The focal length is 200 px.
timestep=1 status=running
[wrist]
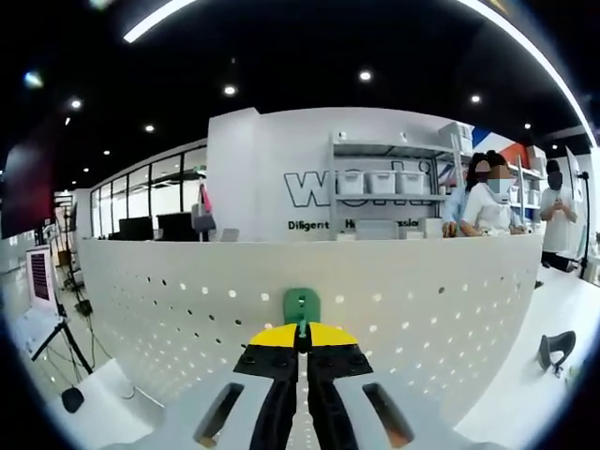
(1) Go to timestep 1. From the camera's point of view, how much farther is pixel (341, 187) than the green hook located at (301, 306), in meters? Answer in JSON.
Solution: {"result_m": 1.81}
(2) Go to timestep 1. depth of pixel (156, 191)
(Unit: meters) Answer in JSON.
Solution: {"result_m": 3.33}
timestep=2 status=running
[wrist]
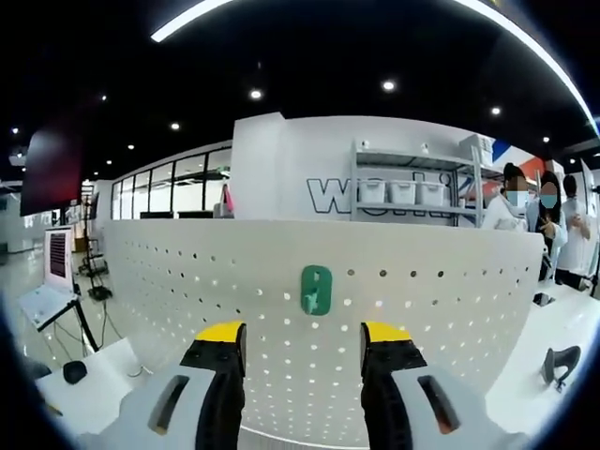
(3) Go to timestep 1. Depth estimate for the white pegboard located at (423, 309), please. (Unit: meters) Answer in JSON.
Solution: {"result_m": 0.12}
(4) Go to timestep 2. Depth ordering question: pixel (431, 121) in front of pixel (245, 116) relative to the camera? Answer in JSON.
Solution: {"result": true}
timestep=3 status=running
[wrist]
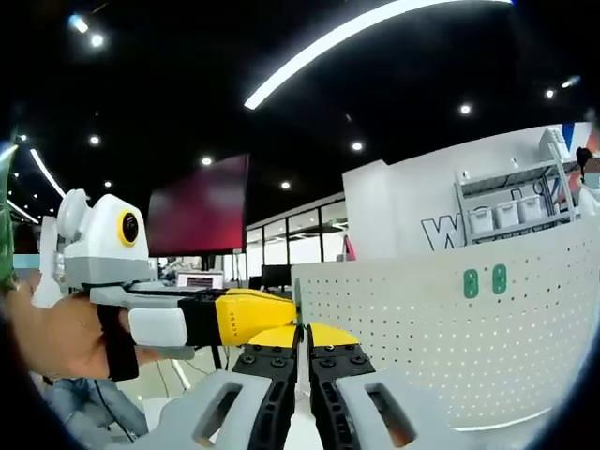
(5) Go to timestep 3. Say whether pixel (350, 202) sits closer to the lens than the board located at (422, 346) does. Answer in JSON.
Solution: {"result": false}
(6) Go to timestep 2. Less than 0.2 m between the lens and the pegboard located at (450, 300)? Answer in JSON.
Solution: {"result": true}
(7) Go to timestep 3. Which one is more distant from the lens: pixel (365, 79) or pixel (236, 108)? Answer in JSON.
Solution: {"result": "pixel (236, 108)"}
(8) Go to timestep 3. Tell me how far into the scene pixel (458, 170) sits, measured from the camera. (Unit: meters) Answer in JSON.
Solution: {"result_m": 1.94}
